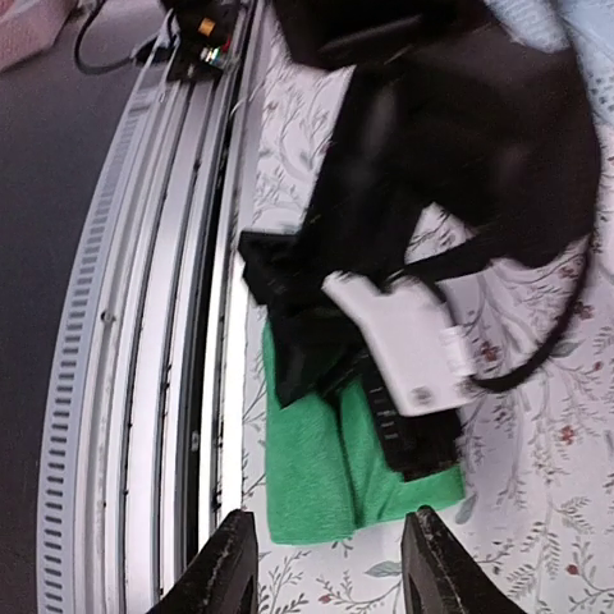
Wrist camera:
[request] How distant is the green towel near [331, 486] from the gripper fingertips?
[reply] ~147 millimeters
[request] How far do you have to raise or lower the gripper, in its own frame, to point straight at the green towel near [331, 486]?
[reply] down: 105 millimeters
